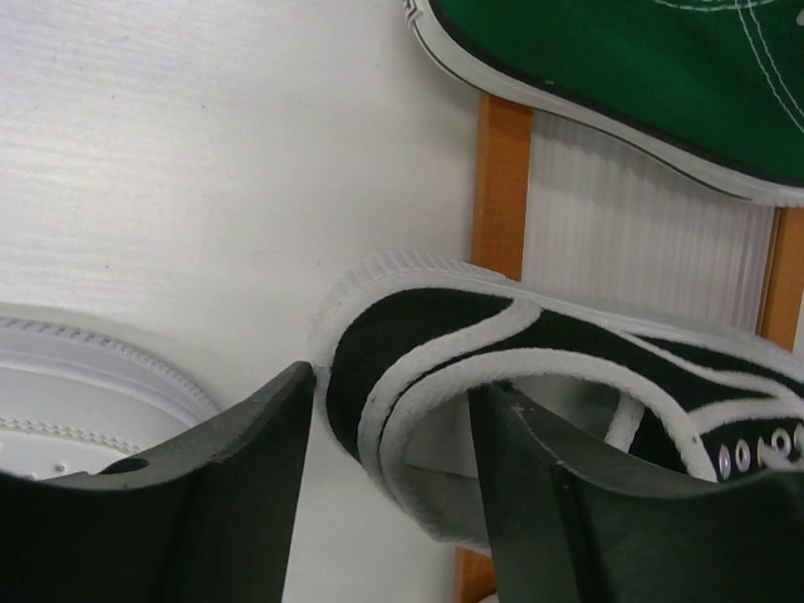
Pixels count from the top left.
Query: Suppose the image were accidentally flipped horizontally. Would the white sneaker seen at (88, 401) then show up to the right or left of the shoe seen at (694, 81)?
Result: right
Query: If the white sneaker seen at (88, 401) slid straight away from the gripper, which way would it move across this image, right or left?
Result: left
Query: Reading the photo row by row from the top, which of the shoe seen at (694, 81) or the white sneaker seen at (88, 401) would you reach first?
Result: the shoe
